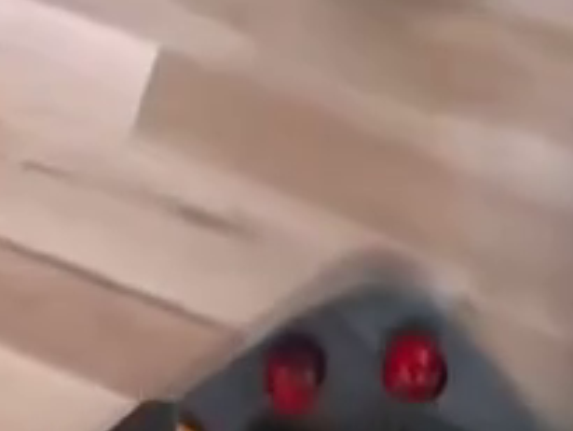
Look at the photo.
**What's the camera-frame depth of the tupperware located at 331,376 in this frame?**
34.1 cm.

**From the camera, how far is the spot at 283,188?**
33.1 cm.

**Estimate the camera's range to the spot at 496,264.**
32.9 cm.

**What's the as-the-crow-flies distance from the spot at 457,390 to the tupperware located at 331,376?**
4.6 cm.

